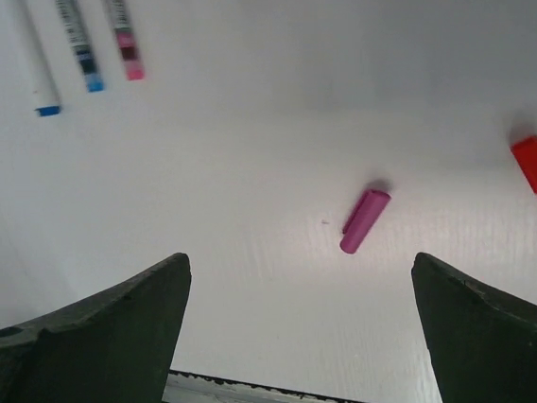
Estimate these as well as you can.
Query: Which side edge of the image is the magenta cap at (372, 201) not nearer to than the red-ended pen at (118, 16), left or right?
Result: Left
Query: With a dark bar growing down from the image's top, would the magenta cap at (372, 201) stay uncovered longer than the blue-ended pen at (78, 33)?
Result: Yes
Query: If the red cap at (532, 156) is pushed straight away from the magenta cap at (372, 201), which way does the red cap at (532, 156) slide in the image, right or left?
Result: Right
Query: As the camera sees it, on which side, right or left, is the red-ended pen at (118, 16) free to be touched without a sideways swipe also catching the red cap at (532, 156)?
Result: Left
